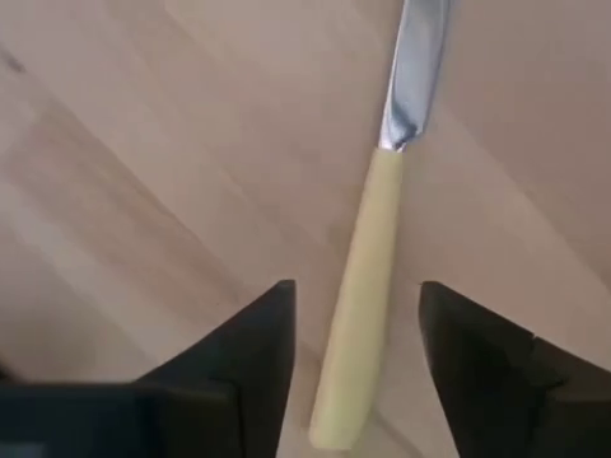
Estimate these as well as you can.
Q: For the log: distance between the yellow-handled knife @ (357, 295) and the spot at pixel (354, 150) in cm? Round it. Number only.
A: 5
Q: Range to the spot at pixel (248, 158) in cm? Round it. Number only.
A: 14
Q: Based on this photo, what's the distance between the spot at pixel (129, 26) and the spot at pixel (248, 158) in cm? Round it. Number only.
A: 6
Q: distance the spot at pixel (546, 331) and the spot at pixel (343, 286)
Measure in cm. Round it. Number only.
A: 8
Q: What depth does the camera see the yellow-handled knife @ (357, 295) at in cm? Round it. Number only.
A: 14
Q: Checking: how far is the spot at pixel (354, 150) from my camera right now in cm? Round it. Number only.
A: 14
